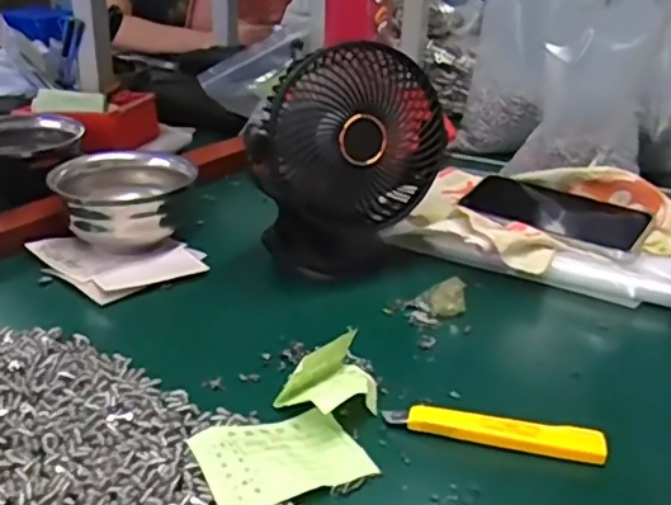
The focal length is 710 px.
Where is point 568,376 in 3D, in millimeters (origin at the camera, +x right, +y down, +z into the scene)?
(183, 97, 560)

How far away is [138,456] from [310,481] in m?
0.10

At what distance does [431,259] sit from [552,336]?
5.00 inches

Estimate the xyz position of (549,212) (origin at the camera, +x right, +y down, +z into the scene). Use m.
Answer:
(0.219, -0.041, 0.728)

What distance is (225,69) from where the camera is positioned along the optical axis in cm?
84.1

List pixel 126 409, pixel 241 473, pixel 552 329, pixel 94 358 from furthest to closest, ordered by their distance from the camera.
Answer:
pixel 552 329 → pixel 94 358 → pixel 126 409 → pixel 241 473

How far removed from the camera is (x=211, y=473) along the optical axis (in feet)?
1.25

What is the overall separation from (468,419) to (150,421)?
0.19 m

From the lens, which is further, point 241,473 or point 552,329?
point 552,329

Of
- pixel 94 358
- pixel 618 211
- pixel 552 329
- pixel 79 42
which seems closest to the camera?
pixel 94 358

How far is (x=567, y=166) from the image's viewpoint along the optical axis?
68.0 cm

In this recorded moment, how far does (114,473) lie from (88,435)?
0.04 meters

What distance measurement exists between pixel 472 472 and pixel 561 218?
39.0 centimetres

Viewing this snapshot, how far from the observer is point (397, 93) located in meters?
0.58

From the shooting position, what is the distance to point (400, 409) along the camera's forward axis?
457 millimetres

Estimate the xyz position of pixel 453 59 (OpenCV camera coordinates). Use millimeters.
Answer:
(168, -275, 1009)

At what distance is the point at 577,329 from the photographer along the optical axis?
1.907 ft

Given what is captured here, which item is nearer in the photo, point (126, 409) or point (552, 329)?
point (126, 409)

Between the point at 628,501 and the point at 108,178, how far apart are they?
0.50 meters

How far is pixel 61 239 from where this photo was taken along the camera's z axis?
0.62 metres

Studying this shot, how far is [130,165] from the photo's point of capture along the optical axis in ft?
2.17

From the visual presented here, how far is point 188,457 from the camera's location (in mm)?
398

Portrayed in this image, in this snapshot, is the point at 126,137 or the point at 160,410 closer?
the point at 160,410
